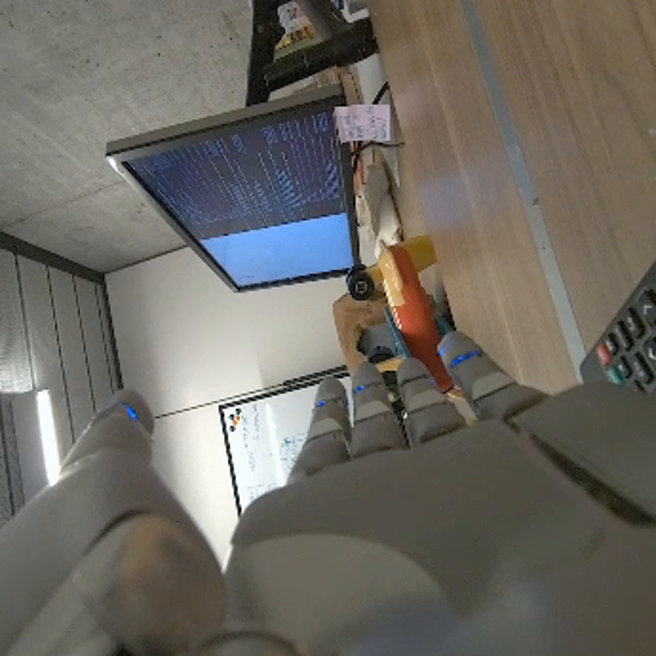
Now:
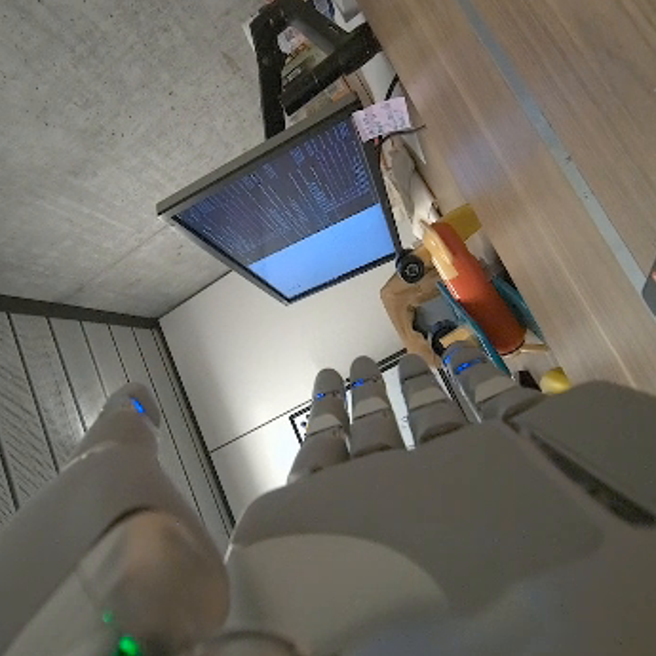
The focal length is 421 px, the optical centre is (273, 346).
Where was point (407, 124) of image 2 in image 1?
[388, 137]
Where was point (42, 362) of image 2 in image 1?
out of view
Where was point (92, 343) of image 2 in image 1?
[24, 280]
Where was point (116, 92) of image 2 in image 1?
[99, 15]
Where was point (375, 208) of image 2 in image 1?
[341, 216]
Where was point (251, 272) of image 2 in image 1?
[204, 249]
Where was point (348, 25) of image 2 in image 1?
[351, 16]
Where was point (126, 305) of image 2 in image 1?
[71, 250]
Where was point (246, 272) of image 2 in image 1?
[198, 248]
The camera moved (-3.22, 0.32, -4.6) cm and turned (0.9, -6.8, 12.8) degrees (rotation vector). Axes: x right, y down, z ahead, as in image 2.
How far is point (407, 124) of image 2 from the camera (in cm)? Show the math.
Same point in image 1: (388, 137)
Lens distortion: small, but non-square pixels can throw off triangulation
Depth ≈ 66.1 cm
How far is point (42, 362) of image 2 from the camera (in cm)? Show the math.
Same point in image 1: out of view, so can't triangulate
Depth ≈ 180.9 cm
